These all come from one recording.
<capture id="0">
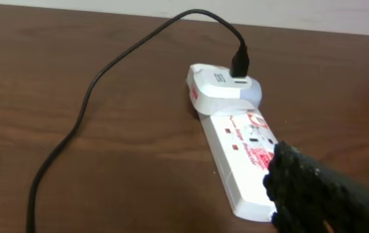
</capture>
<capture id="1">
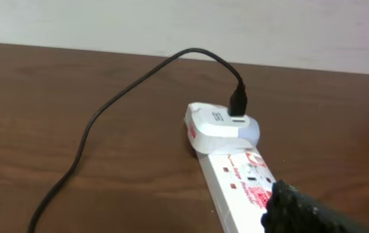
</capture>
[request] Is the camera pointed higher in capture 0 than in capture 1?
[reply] no
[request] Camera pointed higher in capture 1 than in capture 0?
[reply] yes
